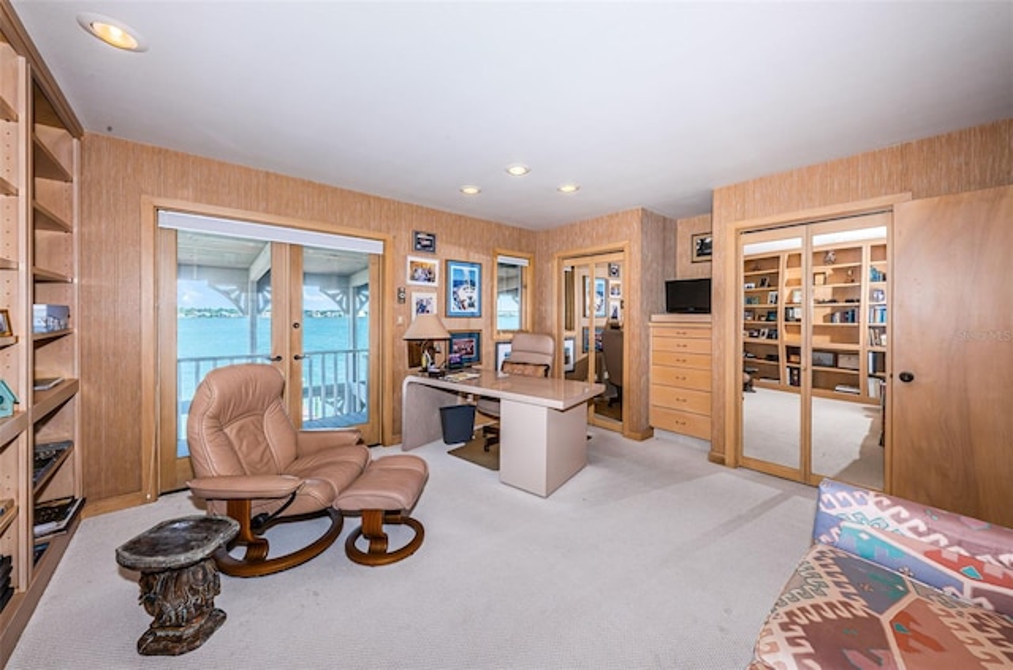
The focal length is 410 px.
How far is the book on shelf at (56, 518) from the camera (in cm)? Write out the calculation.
Endpoints: (33, 517), (84, 503)
Real size ~ 29.9 cm
Size in the image = sqrt((84 - 33)**2 + (517 - 503)**2) = 53 px
Distance = focal length * real size / size in the image = 410 * 29.9 / 53 = 231.3 cm
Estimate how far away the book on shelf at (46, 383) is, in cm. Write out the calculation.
Endpoints: (33, 382), (63, 380)
Real size ~ 17.9 cm
Size in the image = sqrt((63 - 33)**2 + (382 - 380)**2) = 30 px
Distance = focal length * real size / size in the image = 410 * 17.9 / 30 = 244.6 cm
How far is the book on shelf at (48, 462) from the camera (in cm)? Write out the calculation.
Endpoints: (72, 441), (33, 484)
Real size ~ 33.2 cm
Size in the image = sqrt((72 - 33)**2 + (484 - 441)**2) = 58 px
Distance = focal length * real size / size in the image = 410 * 33.2 / 58 = 234.7 cm
